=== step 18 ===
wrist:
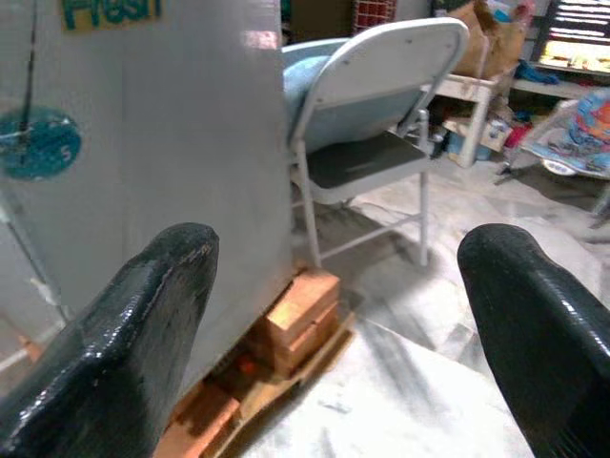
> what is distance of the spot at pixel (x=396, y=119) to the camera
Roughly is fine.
Approximately 1054 mm
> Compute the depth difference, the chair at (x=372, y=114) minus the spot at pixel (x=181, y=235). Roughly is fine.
Approximately 873 mm
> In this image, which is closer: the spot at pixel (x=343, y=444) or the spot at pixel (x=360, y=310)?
The spot at pixel (x=343, y=444)
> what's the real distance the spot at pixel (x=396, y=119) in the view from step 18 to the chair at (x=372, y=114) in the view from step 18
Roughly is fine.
Approximately 125 mm
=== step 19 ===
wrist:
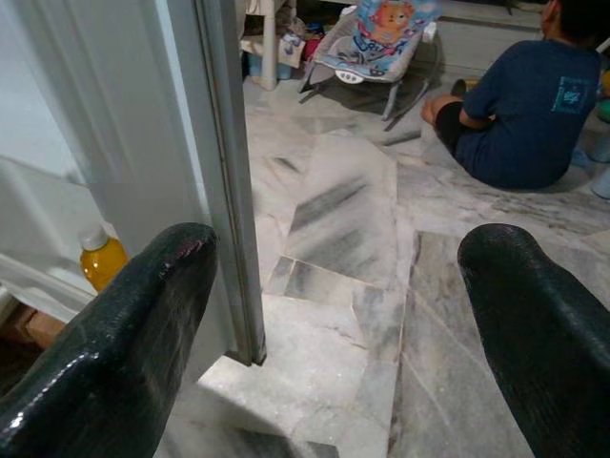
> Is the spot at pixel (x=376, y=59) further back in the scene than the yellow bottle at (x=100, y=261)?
Yes
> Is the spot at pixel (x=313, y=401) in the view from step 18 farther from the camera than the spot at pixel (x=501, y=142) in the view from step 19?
No
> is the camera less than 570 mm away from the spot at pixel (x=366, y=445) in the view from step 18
No
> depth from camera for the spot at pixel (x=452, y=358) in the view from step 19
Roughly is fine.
Approximately 880 mm
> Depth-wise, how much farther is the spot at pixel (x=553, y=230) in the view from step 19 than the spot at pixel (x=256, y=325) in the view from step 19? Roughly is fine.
Approximately 670 mm
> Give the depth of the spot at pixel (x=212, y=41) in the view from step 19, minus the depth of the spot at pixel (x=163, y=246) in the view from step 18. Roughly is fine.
188 mm
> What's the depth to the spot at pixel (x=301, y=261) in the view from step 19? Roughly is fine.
Approximately 1043 mm
